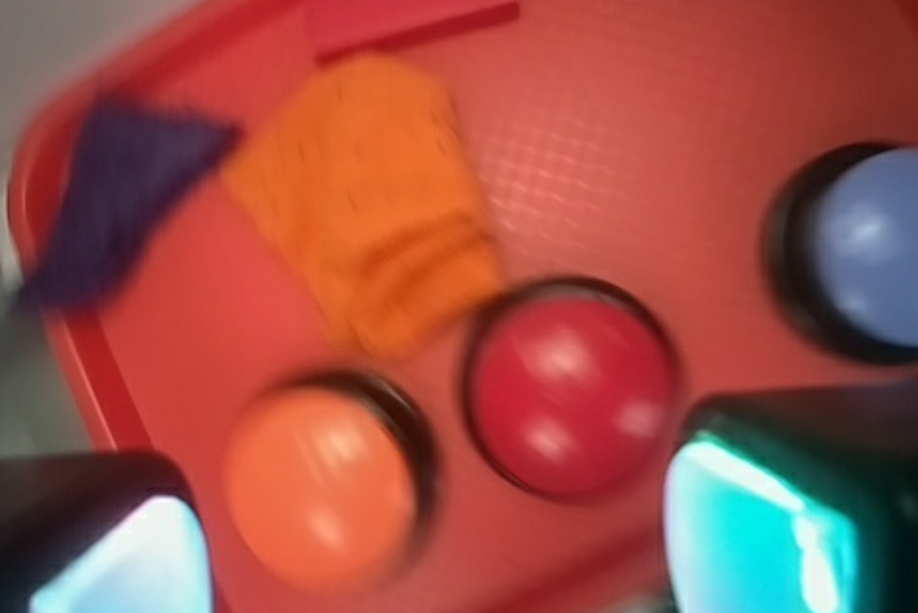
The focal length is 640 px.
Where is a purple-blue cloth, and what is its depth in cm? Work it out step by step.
Location: (114, 200)
Edges: (16, 306), (177, 110)
Apparent size = √((177 − 16)² + (306 − 110)²) = 254 px
Physical size ≈ 12.6 cm
Distance from the camera = focal length × physical size ÷ apparent size = 640 × 12.6 ÷ 254 = 31.7 cm
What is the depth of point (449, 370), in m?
0.27
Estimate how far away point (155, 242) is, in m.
0.30
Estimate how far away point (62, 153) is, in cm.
31.9
